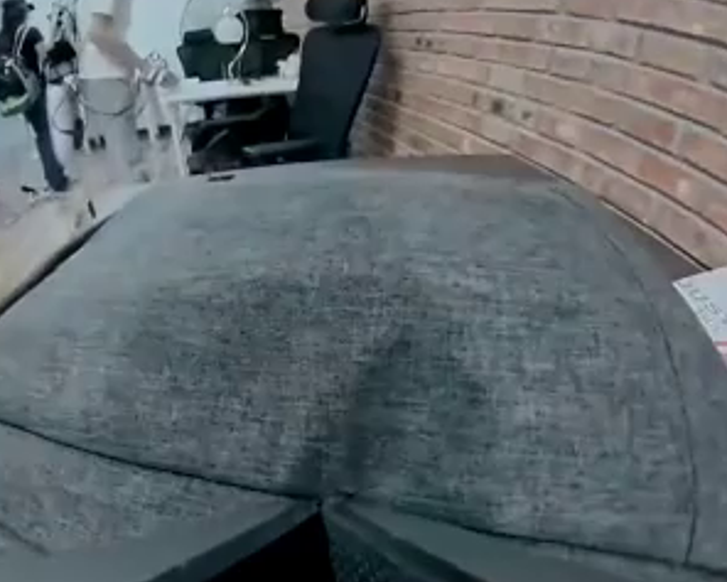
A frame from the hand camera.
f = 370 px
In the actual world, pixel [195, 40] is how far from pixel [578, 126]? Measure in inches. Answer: The estimated distance from pixel [578, 126] to pixel [195, 40] is 155.9 inches.
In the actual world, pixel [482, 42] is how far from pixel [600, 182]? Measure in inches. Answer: The estimated distance from pixel [600, 182] to pixel [482, 42] is 17.8 inches.
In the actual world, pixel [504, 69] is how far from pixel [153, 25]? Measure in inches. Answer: The estimated distance from pixel [153, 25] to pixel [504, 69] is 154.2 inches.
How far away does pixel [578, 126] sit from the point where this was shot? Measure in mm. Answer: From the viewpoint of this photo, pixel [578, 126] is 618 millimetres away.
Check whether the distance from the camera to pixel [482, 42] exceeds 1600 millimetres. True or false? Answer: false
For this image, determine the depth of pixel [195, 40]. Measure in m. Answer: The range from the camera to pixel [195, 40] is 3.164 metres.
